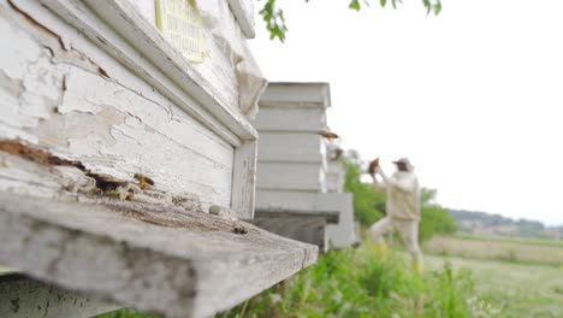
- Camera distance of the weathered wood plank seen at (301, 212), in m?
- about 3.168 metres
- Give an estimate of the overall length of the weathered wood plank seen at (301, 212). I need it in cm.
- about 58.7 centimetres
